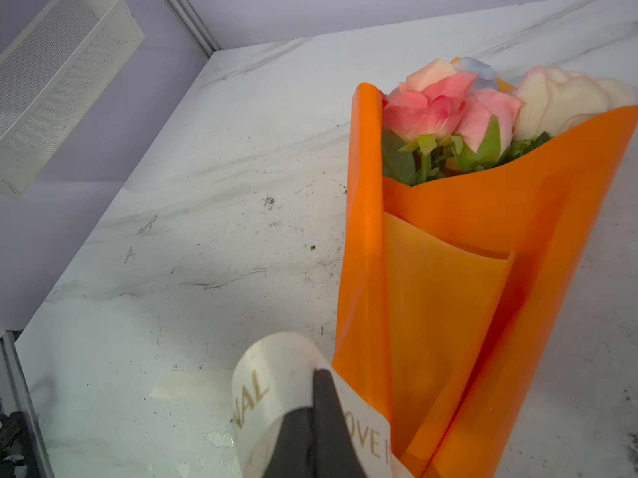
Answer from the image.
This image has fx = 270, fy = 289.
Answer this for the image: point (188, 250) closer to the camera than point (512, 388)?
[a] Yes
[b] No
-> b
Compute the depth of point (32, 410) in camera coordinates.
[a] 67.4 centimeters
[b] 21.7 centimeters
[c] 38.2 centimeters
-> c
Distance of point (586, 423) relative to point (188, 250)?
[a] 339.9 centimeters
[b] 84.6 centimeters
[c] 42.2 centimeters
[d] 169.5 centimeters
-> c
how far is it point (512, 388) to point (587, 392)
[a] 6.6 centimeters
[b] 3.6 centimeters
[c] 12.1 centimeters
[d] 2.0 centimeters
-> a
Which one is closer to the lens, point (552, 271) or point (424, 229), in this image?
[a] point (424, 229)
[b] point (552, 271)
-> b
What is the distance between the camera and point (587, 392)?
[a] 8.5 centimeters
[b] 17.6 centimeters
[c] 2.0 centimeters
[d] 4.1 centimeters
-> b
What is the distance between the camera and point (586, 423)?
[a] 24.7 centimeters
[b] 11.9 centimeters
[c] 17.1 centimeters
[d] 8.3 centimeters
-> c
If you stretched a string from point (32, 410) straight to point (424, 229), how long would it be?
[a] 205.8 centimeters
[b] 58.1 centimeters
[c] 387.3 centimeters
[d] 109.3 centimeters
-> b
